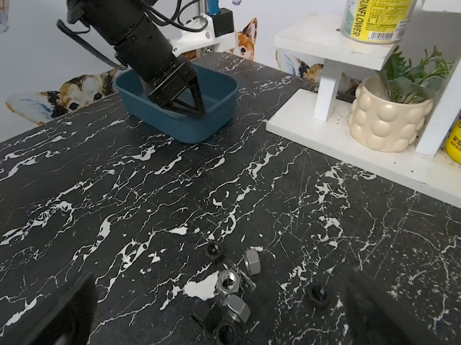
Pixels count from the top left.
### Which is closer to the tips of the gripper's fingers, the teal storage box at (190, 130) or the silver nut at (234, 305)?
The silver nut.

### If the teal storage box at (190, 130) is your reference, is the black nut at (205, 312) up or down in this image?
Down.

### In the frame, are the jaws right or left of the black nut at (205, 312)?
Right.

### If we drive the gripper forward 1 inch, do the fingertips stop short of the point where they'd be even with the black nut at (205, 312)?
Yes.

